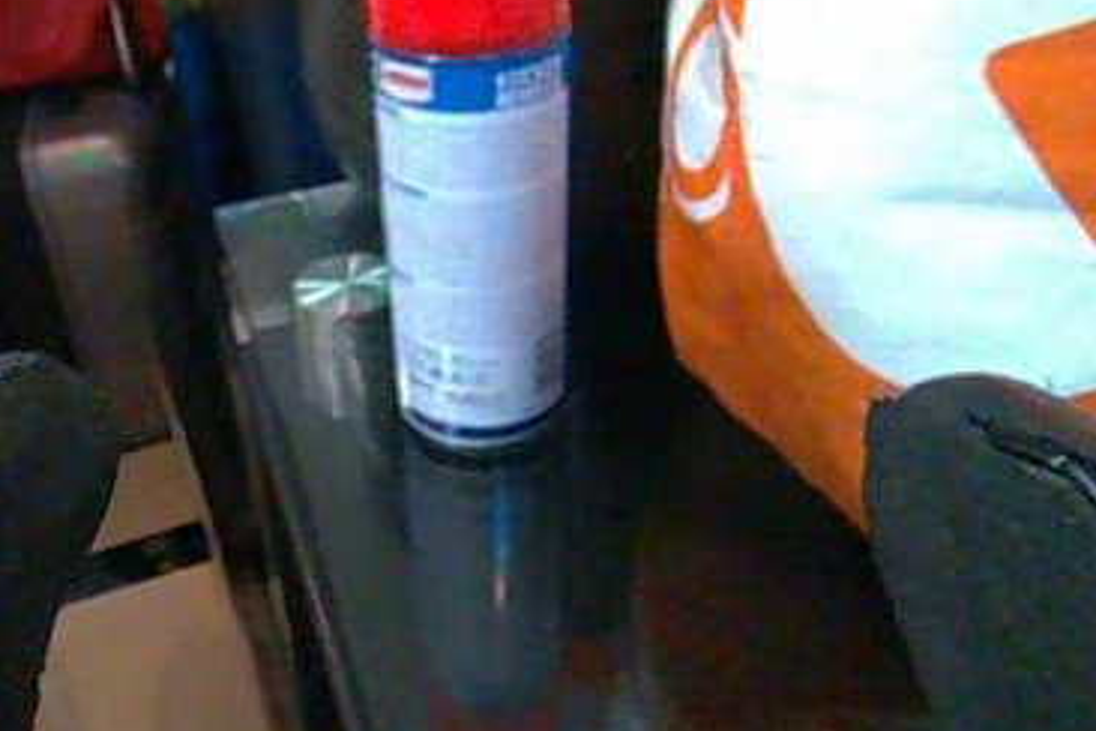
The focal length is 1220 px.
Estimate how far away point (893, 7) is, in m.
0.259
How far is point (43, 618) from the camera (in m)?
0.087
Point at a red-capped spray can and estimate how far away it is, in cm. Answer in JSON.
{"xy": [468, 130], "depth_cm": 35.3}
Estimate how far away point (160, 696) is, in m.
0.749
